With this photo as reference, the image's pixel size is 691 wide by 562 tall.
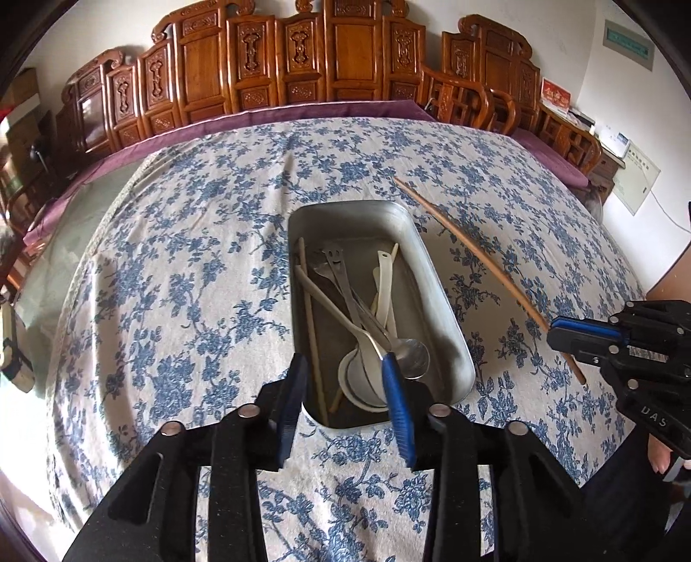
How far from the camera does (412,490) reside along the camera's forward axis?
0.16m

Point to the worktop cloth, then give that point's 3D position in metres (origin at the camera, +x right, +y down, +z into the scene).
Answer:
(173, 281), at (-0.203, -0.015, 0.267)

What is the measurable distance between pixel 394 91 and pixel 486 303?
4.038ft

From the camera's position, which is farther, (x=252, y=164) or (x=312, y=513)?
(x=252, y=164)

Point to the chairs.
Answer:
(337,56)

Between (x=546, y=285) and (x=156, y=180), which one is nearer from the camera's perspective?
(x=546, y=285)

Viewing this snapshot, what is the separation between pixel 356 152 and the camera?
0.44m

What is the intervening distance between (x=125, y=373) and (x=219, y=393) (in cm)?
12.1

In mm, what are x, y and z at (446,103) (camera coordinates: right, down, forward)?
(414, -776, 819)

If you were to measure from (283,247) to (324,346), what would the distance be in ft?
0.43

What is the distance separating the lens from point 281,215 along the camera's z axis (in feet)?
1.08

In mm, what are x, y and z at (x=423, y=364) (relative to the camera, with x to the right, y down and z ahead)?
(60, 54, 193)

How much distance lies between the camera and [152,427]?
175 millimetres

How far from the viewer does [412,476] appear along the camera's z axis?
17.1 cm

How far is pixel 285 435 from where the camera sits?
0.250ft

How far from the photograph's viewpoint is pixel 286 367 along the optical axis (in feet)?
0.72

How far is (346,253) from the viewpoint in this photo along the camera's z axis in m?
0.29

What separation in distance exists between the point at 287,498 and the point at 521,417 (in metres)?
0.22

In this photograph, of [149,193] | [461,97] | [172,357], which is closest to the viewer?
[172,357]
